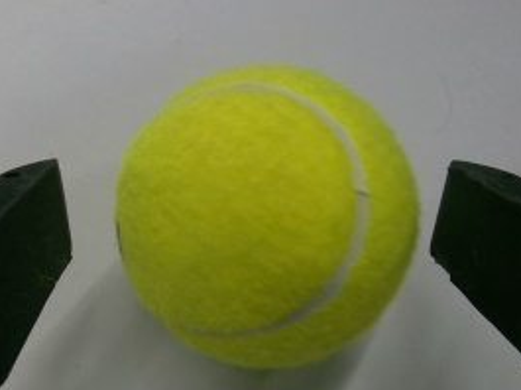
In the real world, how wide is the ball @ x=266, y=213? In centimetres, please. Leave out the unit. 5.7
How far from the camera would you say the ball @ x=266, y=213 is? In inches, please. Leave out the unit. 2.7
